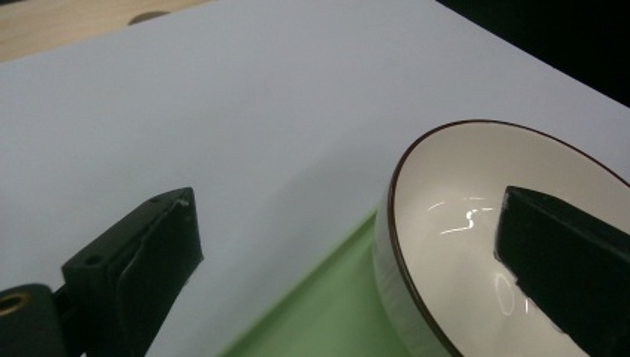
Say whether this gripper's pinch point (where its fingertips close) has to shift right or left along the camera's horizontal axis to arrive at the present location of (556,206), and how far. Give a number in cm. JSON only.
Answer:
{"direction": "right", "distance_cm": 4.8}

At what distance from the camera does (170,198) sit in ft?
0.26

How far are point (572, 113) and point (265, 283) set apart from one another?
289 millimetres

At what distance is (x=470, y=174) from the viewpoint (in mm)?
160

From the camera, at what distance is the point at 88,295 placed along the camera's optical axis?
0.06 m

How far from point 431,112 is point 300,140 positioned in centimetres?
10.6

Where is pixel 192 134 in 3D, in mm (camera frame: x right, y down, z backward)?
(-73, -26, -191)

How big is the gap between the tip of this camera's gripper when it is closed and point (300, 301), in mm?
59

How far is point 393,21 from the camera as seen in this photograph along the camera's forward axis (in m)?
0.30

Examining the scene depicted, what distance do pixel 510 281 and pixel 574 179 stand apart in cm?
6.2

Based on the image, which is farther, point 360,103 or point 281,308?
point 360,103

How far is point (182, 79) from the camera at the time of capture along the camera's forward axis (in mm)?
214

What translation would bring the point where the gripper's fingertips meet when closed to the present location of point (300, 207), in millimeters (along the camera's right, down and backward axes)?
(-17, 8, -64)

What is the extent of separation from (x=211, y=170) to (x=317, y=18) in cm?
18.0

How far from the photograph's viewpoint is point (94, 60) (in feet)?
0.69

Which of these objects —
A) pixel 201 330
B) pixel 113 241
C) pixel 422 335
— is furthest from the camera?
pixel 201 330

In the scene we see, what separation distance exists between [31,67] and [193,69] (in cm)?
9.4

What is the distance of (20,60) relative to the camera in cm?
19.8

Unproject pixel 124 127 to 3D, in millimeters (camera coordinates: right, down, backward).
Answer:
(-110, -30, -185)

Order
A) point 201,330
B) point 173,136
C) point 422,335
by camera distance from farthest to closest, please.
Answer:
point 173,136 → point 201,330 → point 422,335

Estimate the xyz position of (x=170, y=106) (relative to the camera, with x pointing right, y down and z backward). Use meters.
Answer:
(-0.090, -0.045, -0.200)

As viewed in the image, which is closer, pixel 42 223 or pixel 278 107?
pixel 42 223

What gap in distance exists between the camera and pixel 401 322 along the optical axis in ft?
0.34

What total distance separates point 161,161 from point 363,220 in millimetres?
115

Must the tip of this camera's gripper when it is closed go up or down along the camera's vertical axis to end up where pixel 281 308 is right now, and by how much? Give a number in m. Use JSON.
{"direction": "down", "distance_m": 0.048}

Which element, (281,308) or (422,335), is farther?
(281,308)

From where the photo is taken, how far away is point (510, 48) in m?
0.32
